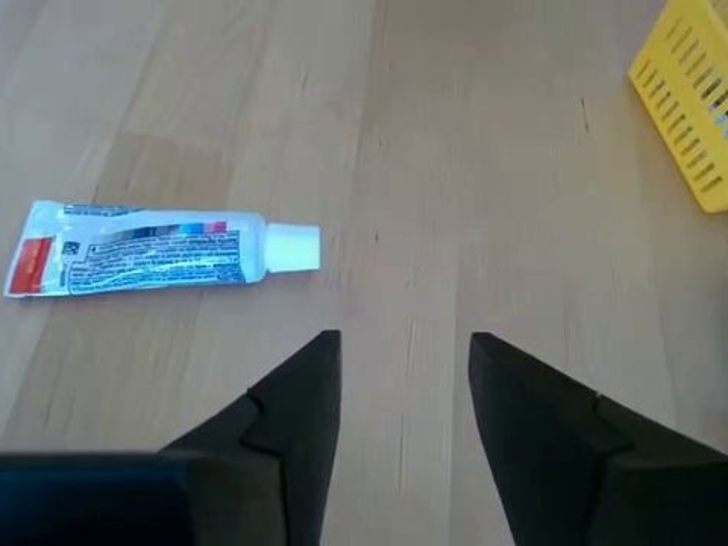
[request] Relative to the gripper in the camera image, which side does the small white tube near <96, 249> occupy, right or left?
[reply] left
[request] Which vertical rule-of-thirds line is the small white tube near <96, 249> nearer to: right or left?
[reply] left
